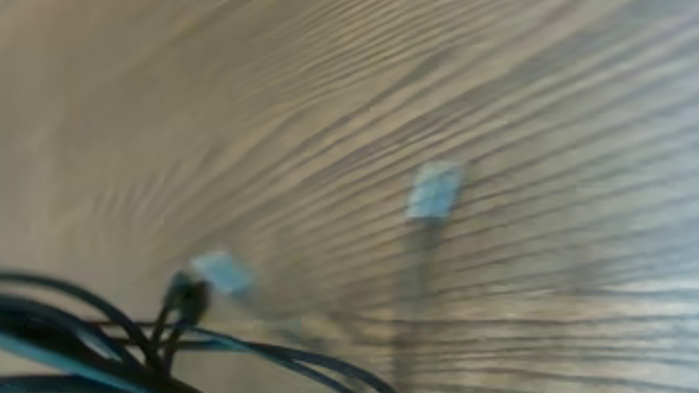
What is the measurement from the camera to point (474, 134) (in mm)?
331

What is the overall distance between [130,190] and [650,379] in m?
0.404

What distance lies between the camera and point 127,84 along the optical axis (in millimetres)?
551

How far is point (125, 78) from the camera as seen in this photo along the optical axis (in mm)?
554

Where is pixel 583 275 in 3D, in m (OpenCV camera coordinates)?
(0.095, 0.033, 0.293)

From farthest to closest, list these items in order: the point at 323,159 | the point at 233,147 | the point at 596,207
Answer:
the point at 233,147 > the point at 323,159 > the point at 596,207

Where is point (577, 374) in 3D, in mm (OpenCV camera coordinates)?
(94, 74, 293)

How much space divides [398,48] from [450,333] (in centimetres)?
14.6

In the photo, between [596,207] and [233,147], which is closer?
[596,207]

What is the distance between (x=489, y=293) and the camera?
1.060 ft

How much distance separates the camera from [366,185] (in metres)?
0.375

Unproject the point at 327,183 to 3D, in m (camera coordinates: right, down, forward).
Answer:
(-0.013, -0.007, 0.395)

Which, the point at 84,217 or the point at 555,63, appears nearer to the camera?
the point at 555,63

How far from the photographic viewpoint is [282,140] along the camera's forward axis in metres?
0.422

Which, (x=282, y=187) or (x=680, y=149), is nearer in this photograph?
(x=680, y=149)

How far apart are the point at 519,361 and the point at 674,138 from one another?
0.369 ft

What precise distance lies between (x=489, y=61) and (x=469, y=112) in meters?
0.025

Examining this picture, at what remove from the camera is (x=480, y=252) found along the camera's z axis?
326 mm

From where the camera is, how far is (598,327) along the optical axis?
288mm

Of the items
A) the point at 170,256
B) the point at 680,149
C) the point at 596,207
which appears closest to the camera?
the point at 680,149

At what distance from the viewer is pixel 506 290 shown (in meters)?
0.317

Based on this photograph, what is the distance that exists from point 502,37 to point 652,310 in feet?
0.438

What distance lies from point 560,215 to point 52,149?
0.513m
